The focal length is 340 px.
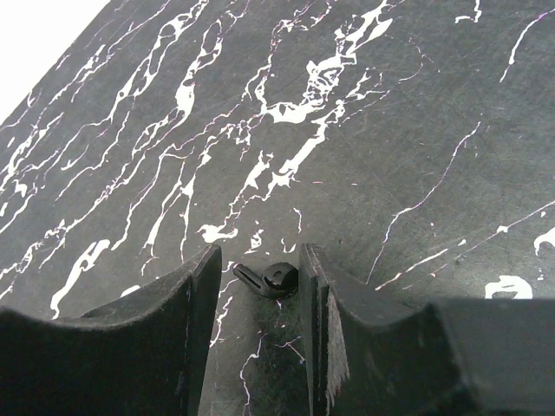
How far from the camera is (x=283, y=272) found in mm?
152

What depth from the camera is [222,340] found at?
15.6cm

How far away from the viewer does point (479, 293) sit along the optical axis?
12.6 cm

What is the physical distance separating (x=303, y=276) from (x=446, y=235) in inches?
2.37

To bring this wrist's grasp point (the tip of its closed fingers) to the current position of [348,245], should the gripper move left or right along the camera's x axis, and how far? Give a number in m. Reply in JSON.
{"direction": "right", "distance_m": 0.039}

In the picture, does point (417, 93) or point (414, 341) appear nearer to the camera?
point (414, 341)

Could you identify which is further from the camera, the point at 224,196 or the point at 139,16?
the point at 139,16

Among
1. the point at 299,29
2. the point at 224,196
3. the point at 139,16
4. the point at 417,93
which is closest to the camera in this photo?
the point at 417,93

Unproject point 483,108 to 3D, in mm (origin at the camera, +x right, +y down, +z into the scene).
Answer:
(91, -46, 150)

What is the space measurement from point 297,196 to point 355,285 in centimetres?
8.1

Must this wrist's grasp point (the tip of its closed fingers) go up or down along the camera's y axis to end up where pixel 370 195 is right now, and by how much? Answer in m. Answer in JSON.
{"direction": "up", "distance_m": 0.024}

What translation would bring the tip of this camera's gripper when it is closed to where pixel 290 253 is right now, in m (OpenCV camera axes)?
(0.014, 0.003, 0.010)

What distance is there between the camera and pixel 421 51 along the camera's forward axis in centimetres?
17.3

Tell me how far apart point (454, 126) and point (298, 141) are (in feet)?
0.24

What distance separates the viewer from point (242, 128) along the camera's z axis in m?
0.20

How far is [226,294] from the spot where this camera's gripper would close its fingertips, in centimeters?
3.2

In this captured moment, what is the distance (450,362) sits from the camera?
0.04 m

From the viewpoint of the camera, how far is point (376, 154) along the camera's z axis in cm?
16.1

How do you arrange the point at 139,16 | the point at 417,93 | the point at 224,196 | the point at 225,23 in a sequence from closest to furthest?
1. the point at 417,93
2. the point at 224,196
3. the point at 225,23
4. the point at 139,16

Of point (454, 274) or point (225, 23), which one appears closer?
point (454, 274)

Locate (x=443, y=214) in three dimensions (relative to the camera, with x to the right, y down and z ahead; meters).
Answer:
(0.068, 0.001, 0.140)

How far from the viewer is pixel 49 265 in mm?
217

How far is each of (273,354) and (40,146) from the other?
256 mm

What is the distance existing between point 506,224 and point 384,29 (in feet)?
0.40

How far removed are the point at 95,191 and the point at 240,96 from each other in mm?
116

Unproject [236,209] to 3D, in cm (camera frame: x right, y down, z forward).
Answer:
(-2.2, -0.1, 17.9)

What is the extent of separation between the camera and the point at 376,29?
0.19 m
